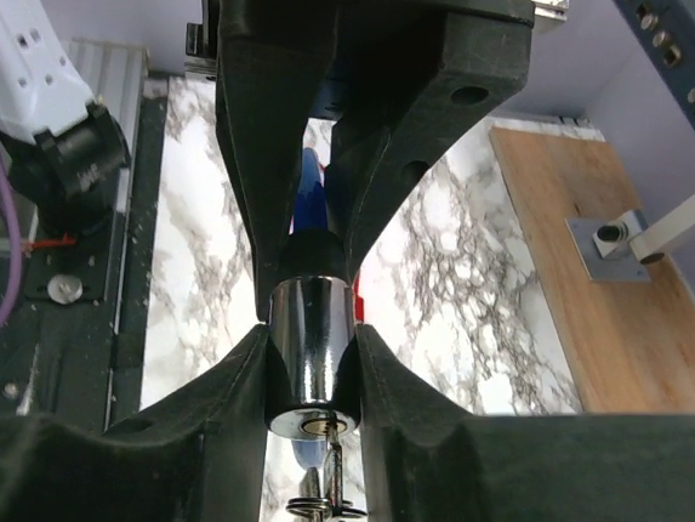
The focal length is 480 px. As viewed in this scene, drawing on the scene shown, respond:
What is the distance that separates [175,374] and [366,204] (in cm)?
36.0

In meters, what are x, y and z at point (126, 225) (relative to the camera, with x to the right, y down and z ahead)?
(-0.242, -0.039, 0.515)

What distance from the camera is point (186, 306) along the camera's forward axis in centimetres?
47.4

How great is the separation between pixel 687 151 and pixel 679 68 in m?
0.374

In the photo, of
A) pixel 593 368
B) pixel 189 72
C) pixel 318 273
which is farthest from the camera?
pixel 593 368

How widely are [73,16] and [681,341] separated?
2.889ft

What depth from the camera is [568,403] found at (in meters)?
0.527

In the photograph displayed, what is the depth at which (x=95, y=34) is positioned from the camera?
24.82 inches

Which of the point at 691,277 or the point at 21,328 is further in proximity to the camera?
the point at 691,277

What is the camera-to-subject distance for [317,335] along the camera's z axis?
0.407 ft

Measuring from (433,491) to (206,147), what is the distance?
23.60 inches

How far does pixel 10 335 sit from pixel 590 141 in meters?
0.837

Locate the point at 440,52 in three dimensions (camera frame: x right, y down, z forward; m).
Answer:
(0.019, -0.042, 0.098)

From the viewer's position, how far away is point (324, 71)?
96 millimetres

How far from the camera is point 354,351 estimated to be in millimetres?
127

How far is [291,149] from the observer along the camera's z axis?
0.121 m

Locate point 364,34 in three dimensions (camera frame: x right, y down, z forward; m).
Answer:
(0.004, -0.051, 0.109)

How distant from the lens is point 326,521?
0.114 m

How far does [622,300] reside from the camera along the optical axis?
61.4 centimetres

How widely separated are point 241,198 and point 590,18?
2.538 ft

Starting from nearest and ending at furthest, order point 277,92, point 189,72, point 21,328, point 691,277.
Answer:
point 277,92
point 189,72
point 21,328
point 691,277

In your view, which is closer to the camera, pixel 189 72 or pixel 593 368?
pixel 189 72

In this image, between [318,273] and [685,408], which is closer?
[318,273]
